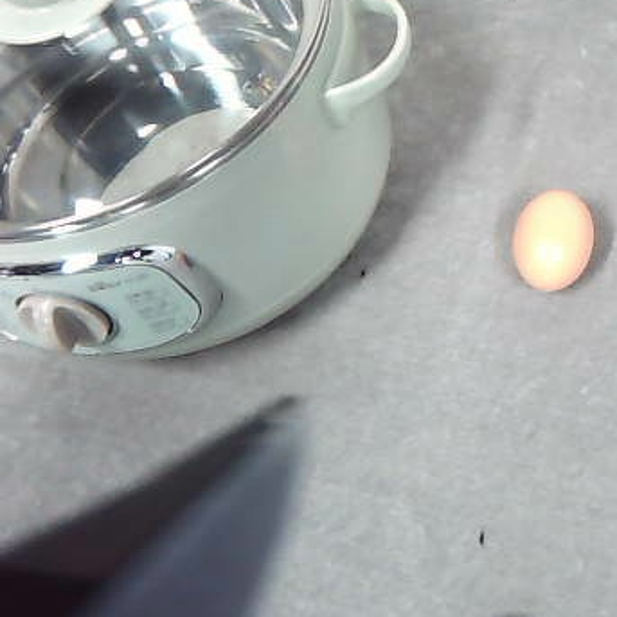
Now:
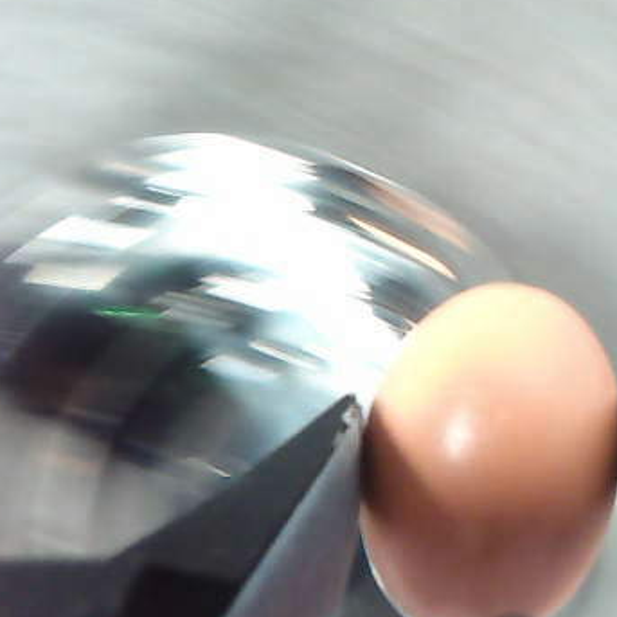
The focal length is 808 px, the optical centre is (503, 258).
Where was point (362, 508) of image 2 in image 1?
on the gripper
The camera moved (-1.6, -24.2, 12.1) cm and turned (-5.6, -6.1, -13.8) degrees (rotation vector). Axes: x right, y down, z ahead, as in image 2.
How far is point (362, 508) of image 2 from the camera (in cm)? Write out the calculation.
Match in image 1: it moves with the camera, so can't triangulate
Estimated depth ≈ 12.3 cm
